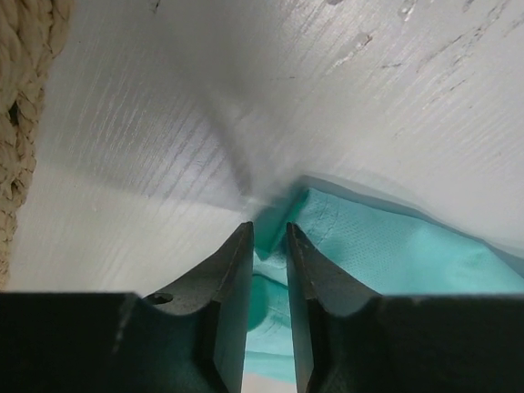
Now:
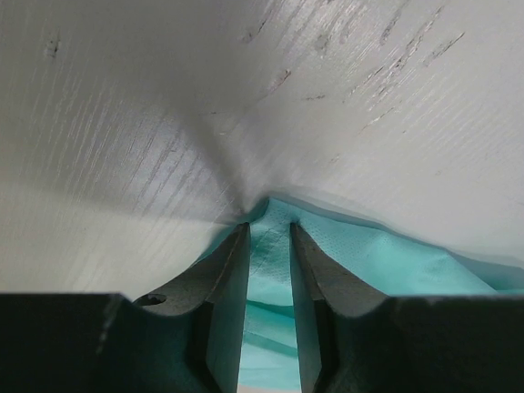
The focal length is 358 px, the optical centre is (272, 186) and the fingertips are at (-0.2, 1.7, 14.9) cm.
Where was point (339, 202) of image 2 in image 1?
[385, 187]
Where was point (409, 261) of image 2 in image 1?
[446, 255]
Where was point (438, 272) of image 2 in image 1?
[476, 267]
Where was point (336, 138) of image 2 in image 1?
[402, 112]
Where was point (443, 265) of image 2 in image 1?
[481, 259]
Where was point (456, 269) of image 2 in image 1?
[495, 265]
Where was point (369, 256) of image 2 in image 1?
[409, 249]
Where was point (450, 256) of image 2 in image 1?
[489, 251]
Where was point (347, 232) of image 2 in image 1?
[385, 221]
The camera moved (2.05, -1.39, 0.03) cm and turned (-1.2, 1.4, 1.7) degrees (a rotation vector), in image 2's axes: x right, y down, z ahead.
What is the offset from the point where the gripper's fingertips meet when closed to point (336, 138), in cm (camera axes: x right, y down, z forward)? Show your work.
Match in image 1: (402, 112)
Lens distortion: small
Without the rotation = (402, 112) rotated by (1.2, -1.4, -1.7) degrees = (390, 101)
Shift in x = 390 - 336 = 54 px
Pixels from centre = 390 - 272 = 118 px
Depth = (focal length * move right - pixels from centre * move ahead) / shift = (358 * 2.05 - 118 * 0.03) / 54 = (733.9 - 3.54) / 54 = 730.36 / 54 = 13.5 cm
Right of the camera = (x - centre x) * depth / focal length = (336 - 272) * 13.5 / 358 = 2.4 cm
Down from the camera = (y - centre y) * depth / focal length = (138 - 186) * 13.5 / 358 = -1.8 cm
Offset = (right, down, depth) - fingertips = (2.4, -1.8, 13.5) - (-0.2, 1.7, 14.9) = (2.6, -3.5, -1.4) cm
Between the fingers? no
